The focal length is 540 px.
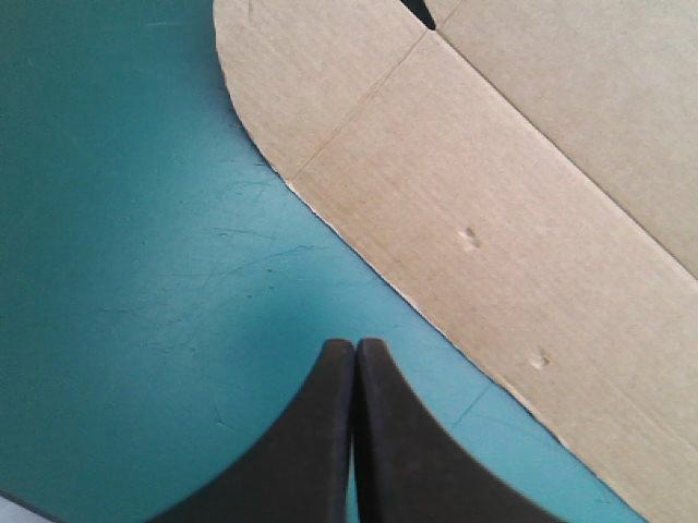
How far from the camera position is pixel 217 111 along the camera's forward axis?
260 mm

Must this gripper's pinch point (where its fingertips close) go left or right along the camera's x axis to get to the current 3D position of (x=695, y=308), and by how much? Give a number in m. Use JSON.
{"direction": "right", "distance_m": 0.149}

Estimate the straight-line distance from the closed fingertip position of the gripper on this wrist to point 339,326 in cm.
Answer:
14.0

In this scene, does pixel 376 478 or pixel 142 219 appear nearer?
pixel 376 478

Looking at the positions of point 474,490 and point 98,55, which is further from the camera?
point 98,55

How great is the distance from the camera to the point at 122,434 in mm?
249

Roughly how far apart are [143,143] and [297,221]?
81 mm

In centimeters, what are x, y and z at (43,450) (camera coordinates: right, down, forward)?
(-13.7, 9.7, 24.5)

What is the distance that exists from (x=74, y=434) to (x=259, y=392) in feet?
0.27

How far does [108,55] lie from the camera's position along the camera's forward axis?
0.841ft

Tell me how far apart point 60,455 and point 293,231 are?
146 mm

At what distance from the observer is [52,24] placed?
0.835 feet

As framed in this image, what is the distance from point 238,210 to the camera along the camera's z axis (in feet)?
0.85

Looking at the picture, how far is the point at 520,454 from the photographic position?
0.881 ft

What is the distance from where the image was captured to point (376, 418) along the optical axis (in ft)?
0.28

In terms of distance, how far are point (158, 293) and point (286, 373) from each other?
7.1 centimetres

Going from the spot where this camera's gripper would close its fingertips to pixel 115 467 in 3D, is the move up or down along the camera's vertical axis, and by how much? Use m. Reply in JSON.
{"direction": "down", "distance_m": 0.074}

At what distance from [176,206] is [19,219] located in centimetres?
7.0

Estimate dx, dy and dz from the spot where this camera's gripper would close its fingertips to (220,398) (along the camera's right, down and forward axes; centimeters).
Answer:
(-6.1, 4.4, 13.2)

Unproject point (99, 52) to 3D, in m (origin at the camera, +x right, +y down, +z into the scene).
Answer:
(-0.117, -0.086, 0.256)

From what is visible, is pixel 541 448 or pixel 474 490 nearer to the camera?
pixel 474 490

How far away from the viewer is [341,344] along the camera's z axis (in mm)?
114

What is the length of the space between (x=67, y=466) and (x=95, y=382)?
0.127 feet

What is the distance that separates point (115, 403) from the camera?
24.9cm

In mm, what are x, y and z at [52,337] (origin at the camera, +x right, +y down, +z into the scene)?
(-134, 46, 248)
